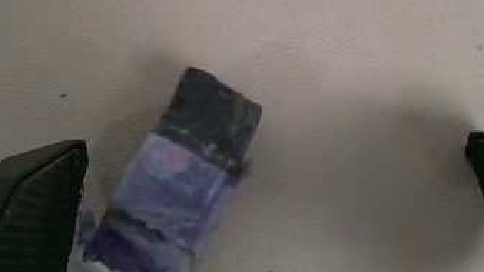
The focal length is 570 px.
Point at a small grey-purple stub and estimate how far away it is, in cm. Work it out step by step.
Position in the image: (168, 195)
Opposite edges: (124, 171), (215, 228)
Size in pixels = sqrt((215 - 124)^2 + (228 - 171)^2) = 107 px
Physical size: about 1.7 cm
Depth = focal length * physical size / size in pixels = 570 * 1.7 / 107 = 9.1 cm
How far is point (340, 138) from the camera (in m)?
0.10
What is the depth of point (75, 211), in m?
0.09
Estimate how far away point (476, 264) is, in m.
0.10
